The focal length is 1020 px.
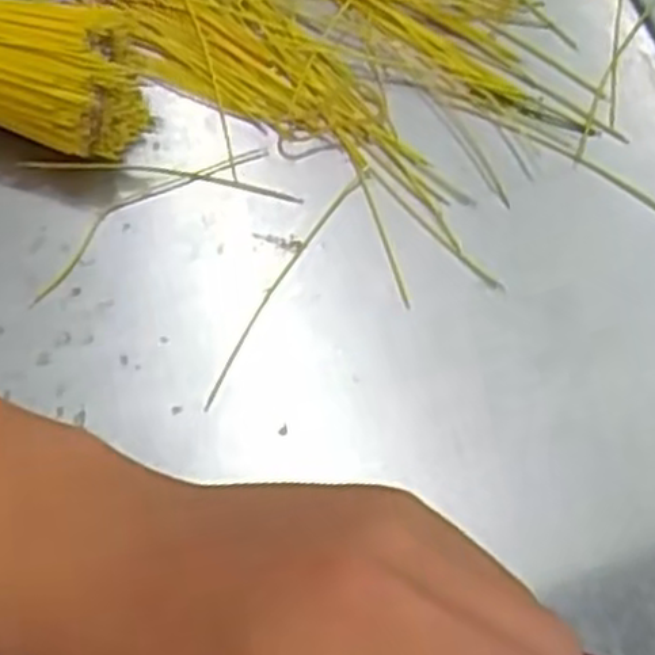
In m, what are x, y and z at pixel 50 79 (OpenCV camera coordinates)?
(-0.087, -0.078, 0.313)

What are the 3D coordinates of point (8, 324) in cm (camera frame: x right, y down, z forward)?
(-10.0, -0.1, 31.4)

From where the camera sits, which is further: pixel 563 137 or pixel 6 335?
pixel 563 137

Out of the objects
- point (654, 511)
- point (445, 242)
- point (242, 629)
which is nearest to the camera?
point (242, 629)

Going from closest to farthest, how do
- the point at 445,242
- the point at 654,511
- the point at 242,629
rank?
1. the point at 242,629
2. the point at 654,511
3. the point at 445,242

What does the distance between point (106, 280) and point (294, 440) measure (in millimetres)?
80

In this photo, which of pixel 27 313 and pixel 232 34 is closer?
pixel 27 313

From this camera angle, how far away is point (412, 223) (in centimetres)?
33.1

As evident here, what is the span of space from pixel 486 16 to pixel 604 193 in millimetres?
80

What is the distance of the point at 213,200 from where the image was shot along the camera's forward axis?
331 millimetres

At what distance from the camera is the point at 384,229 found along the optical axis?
330 millimetres

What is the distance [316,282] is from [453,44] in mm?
105

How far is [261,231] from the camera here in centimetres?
32.8

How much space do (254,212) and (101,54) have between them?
70 mm

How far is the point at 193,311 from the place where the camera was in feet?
1.035

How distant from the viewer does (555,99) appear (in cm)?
35.2

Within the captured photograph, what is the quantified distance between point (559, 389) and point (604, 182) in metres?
0.076

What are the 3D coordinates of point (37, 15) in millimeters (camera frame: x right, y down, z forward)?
(-94, -101, 321)

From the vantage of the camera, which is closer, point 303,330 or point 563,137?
point 303,330

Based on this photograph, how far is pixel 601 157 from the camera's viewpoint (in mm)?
343

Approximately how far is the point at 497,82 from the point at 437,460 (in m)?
0.136

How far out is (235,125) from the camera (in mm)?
345

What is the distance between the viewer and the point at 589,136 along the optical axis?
1.133 feet
